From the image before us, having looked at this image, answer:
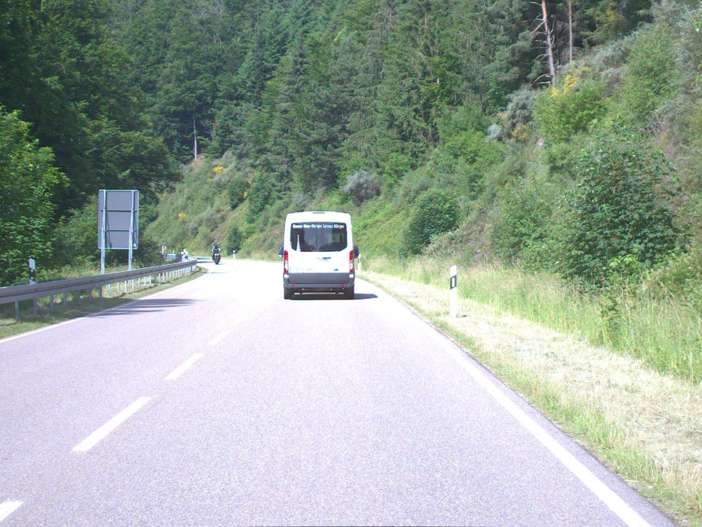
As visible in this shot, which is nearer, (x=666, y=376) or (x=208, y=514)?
(x=208, y=514)

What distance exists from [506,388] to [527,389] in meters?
0.24

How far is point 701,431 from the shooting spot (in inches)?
458

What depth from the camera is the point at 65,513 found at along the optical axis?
8.54 meters

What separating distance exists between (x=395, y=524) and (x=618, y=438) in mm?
3807

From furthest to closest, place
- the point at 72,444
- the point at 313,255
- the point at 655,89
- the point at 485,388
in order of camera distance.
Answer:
the point at 655,89 → the point at 313,255 → the point at 485,388 → the point at 72,444

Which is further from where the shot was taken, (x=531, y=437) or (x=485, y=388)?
(x=485, y=388)

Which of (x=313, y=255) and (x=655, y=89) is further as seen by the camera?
(x=655, y=89)

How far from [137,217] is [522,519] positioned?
50.0m

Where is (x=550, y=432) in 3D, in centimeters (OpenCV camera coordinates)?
(164, 137, 1234)

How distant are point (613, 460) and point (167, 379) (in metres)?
7.27

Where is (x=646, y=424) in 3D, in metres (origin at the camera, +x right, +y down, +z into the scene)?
(2.37, 1.28, 12.04)

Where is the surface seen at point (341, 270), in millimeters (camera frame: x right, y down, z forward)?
(-251, 188, 41014)

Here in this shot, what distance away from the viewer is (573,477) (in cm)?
999

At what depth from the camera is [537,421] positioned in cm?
1310

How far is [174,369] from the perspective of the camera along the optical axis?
18.3m

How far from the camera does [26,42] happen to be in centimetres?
7426

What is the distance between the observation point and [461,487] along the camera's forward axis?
31.3 feet

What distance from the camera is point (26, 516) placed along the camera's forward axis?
8.52 meters

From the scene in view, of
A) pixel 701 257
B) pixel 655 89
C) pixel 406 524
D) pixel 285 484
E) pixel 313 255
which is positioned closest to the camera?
pixel 406 524

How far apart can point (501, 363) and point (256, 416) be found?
6.73m

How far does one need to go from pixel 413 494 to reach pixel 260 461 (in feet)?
5.61

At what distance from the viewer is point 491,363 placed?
63.7ft
